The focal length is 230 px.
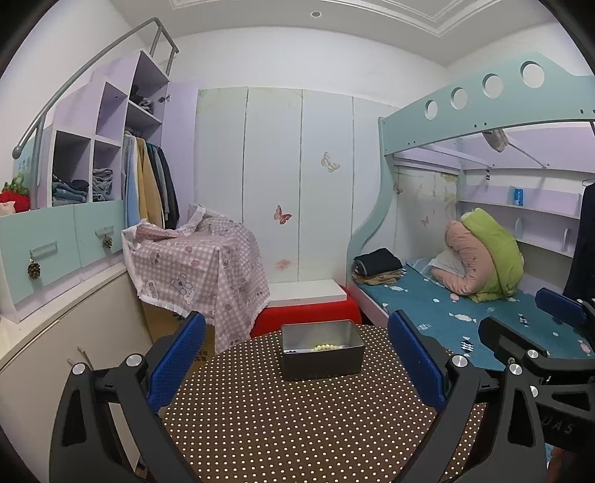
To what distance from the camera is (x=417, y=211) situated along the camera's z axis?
5.837ft

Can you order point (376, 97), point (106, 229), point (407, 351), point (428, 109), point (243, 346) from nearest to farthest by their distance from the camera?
1. point (407, 351)
2. point (243, 346)
3. point (106, 229)
4. point (428, 109)
5. point (376, 97)

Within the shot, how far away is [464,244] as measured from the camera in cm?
127.5

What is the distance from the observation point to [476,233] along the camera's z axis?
4.006 feet

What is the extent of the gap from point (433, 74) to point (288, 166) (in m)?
1.883

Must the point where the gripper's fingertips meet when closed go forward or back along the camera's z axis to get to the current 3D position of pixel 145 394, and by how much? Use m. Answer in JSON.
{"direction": "back", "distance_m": 0.078}

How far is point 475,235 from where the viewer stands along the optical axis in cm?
123.0

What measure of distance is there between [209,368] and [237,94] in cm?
169.8

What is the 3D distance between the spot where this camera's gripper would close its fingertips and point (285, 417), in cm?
27.0

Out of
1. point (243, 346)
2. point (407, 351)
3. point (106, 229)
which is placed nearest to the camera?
point (407, 351)

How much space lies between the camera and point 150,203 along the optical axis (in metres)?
1.016

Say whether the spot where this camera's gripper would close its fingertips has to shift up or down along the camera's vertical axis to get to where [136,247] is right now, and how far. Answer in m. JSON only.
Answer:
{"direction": "up", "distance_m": 0.043}

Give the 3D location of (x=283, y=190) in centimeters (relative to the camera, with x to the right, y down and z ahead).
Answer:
(-9.8, -41.2, 158.4)

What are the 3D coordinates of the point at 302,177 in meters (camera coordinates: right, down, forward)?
(0.036, -0.512, 1.585)

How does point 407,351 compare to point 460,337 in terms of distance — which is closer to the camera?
point 407,351

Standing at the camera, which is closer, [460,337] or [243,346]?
[243,346]

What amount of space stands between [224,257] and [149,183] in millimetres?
632

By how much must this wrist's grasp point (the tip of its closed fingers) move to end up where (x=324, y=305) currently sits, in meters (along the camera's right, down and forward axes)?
(0.166, 0.325, 1.293)

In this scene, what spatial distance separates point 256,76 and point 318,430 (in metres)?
1.936

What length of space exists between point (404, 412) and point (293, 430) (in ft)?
0.566

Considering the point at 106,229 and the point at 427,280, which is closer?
the point at 106,229

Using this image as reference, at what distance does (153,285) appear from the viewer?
82.8cm

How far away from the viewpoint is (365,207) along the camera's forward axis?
170.5 centimetres

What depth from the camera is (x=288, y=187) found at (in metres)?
1.585

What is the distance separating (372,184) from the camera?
1.671m

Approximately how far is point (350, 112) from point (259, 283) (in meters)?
1.429

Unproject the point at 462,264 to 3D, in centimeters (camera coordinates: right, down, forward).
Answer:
(113.5, 10.8, 129.3)
